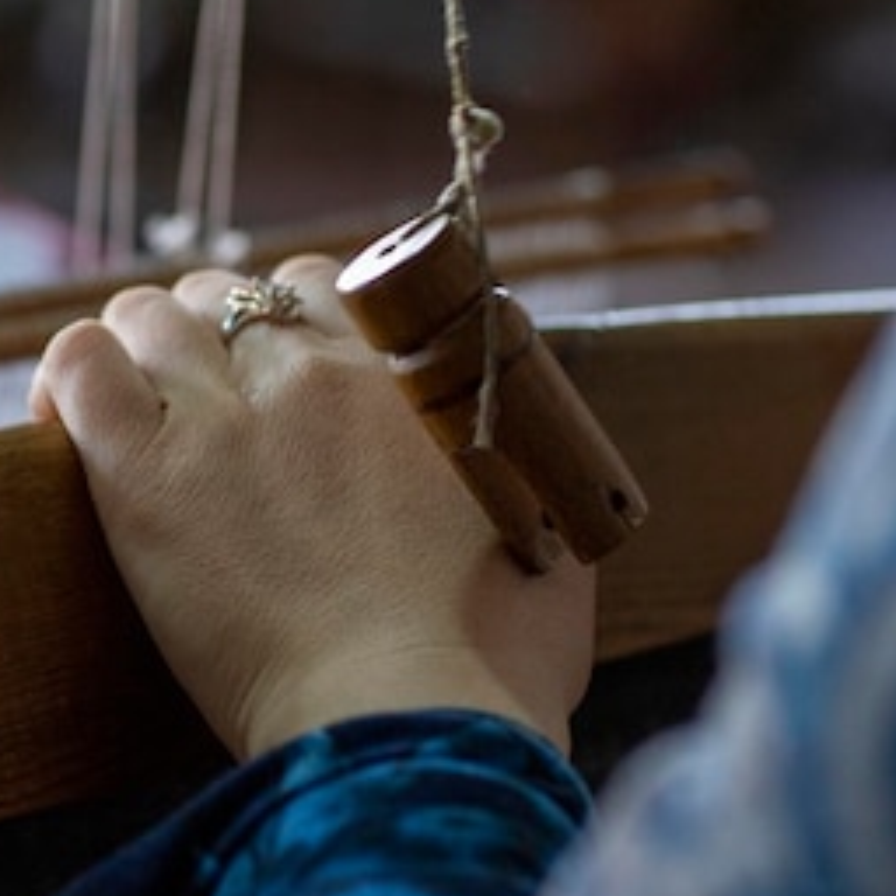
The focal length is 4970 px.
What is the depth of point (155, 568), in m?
0.978
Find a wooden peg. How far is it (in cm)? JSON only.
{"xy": [530, 407], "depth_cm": 96.9}
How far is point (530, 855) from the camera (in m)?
0.899
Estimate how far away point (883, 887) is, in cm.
70.6
